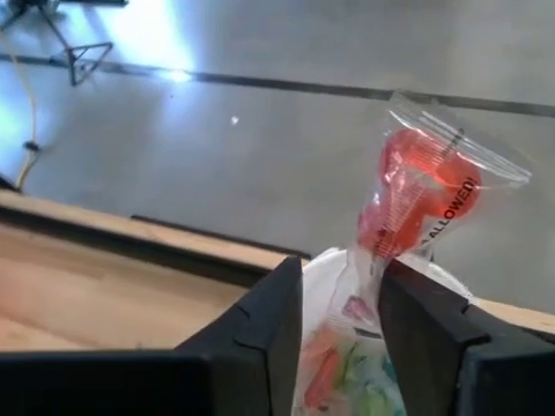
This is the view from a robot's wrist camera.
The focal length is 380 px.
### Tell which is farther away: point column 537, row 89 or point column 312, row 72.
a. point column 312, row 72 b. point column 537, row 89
a.

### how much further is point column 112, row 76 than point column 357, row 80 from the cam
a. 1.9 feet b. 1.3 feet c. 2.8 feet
b.

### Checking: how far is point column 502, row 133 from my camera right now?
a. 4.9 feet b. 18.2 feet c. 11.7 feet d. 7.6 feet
a.

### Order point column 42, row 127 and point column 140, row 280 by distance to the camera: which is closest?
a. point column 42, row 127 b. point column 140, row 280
b.

